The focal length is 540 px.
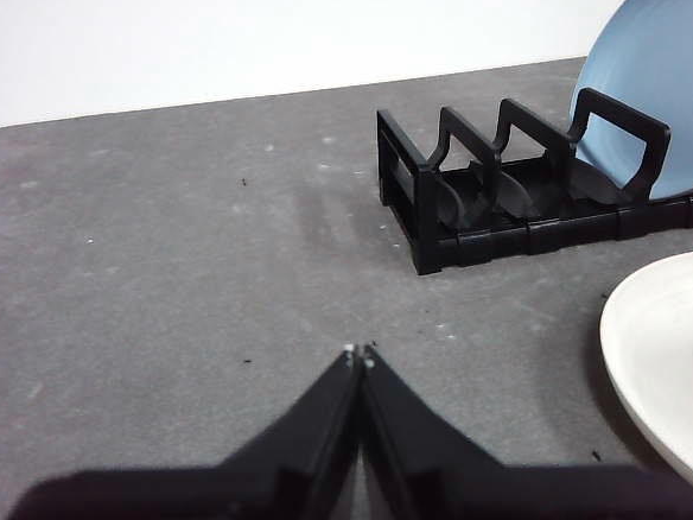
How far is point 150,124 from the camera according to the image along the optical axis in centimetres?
66.7

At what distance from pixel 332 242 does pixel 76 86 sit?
49.2cm

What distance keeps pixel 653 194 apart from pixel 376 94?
418 millimetres

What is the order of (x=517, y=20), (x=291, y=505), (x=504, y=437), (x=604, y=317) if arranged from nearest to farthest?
1. (x=291, y=505)
2. (x=504, y=437)
3. (x=604, y=317)
4. (x=517, y=20)

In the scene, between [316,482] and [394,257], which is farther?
[394,257]

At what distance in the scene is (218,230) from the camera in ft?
1.42

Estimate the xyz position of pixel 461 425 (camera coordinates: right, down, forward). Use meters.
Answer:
(0.055, 0.079, 0.257)

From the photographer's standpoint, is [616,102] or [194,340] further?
[616,102]

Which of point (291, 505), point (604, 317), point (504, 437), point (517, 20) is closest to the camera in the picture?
point (291, 505)

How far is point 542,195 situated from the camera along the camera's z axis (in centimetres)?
41.3

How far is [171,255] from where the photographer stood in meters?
0.40

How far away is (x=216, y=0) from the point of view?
67.4cm

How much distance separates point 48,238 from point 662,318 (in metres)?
0.44

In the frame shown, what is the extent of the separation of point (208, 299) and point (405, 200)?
0.517 feet

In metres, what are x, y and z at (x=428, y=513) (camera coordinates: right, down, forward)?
(0.009, 0.029, 0.062)

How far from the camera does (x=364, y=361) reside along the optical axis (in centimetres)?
12.0

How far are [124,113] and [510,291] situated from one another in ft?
1.92

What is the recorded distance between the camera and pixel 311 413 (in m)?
0.10

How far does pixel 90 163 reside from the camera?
1.877 ft

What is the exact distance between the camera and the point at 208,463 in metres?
0.25

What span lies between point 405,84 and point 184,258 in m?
0.46

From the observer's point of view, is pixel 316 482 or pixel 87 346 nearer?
pixel 316 482

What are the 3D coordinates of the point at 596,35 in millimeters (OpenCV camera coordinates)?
(368, -332, 787)
